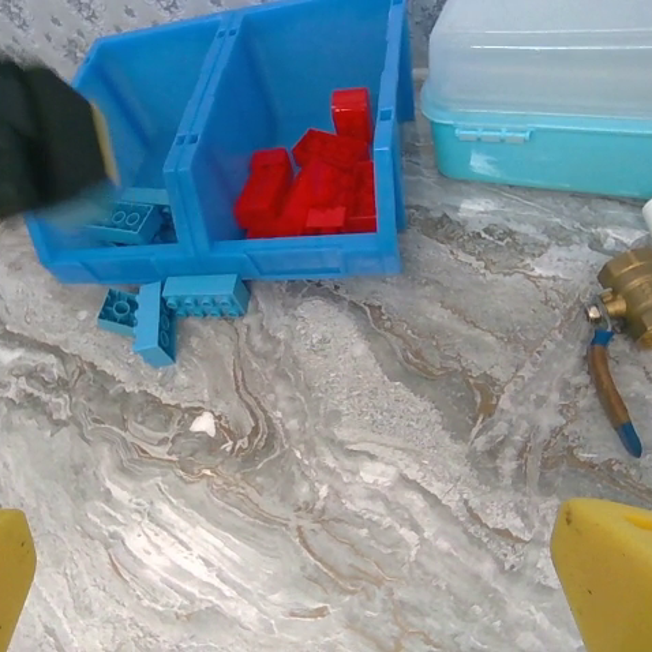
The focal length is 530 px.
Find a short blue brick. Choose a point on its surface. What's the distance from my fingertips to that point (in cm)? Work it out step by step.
Where the fingertips would meet: pixel (292, 529), depth ≈ 9.3 cm
Short blue brick: pixel (205, 296), depth ≈ 42.2 cm
Ahead = object depth - fingertip depth = 42.2 - 9.3 = 32.9 cm
Right of the fingertips ≈ -6.6 cm
Down from the fingertips ≈ -6.0 cm
Distance = sqrt(ahead^2 + right^2 + down^2) = sqrt(32.9^2 + (-6.6)^2 + (-6.0)^2) = 34.1 cm
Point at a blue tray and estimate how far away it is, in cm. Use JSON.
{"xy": [198, 94], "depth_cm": 42.1}
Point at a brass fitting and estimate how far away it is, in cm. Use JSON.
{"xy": [644, 296], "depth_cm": 32.1}
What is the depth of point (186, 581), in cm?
34.1
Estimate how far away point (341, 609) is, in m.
0.308
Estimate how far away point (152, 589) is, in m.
0.344
